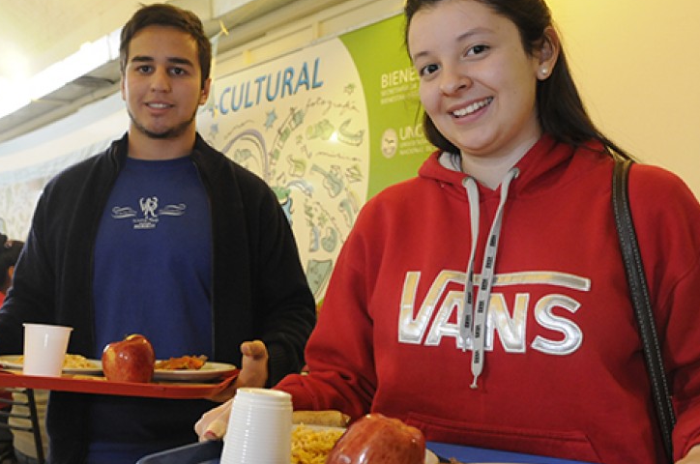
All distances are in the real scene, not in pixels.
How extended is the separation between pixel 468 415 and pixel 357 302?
0.88 ft

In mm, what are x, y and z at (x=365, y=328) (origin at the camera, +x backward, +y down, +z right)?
(-1275, 158, 25)

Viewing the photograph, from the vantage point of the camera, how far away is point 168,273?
5.83 ft

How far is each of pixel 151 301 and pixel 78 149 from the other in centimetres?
565

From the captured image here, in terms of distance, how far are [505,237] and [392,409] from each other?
12.2 inches

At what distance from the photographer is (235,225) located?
72.8 inches

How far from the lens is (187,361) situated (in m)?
1.68

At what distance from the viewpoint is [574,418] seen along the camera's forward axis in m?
1.06

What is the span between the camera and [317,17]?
17.5 feet

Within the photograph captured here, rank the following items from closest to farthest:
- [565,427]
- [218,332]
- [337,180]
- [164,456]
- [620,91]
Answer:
[164,456] < [565,427] < [218,332] < [620,91] < [337,180]

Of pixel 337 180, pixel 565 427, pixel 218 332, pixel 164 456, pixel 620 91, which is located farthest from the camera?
pixel 337 180

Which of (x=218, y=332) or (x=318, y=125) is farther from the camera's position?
(x=318, y=125)

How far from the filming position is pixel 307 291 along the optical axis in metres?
1.96

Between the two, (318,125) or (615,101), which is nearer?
(615,101)

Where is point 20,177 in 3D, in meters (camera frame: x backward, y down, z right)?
(-8.66, -0.63, -3.82)

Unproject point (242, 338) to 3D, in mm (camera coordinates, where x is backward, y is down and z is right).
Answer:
(-1820, 254, -257)

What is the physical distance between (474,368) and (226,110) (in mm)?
4727

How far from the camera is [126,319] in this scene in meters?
1.79

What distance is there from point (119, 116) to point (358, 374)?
5.53m

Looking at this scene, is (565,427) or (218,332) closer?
(565,427)

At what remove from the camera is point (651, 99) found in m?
3.57

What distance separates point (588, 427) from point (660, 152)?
9.06 ft

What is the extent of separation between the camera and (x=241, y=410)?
94 centimetres
